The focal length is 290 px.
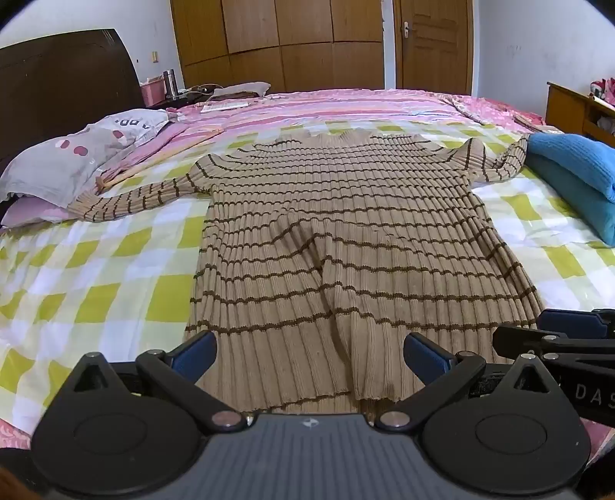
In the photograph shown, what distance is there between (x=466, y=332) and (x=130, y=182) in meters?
0.643

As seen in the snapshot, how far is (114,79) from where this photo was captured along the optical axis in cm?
91.9

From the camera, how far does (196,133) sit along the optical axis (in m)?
0.815

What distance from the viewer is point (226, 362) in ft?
0.657

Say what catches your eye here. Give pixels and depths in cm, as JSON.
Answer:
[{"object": "striped ribbed sweater", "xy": [346, 231], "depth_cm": 27.6}]

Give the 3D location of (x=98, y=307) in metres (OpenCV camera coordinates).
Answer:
(-0.235, 0.045, 0.254)

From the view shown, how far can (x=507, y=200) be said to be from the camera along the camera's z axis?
1.118 feet

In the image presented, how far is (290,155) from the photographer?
0.478 m

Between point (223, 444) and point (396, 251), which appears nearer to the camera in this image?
point (223, 444)

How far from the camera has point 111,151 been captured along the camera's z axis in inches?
21.99

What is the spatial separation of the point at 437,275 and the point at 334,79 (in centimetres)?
236.3

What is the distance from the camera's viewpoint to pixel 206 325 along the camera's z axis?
0.216 metres

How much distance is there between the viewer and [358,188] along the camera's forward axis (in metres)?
0.360

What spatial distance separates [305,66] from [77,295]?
2.352 meters

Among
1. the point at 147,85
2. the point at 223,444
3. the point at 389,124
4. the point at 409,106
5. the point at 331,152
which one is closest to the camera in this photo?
the point at 223,444

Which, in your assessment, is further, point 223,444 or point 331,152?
point 331,152

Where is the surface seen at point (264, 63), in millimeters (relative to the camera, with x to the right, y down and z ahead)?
(-367, -1645, 1877)

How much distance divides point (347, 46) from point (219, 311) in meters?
2.440
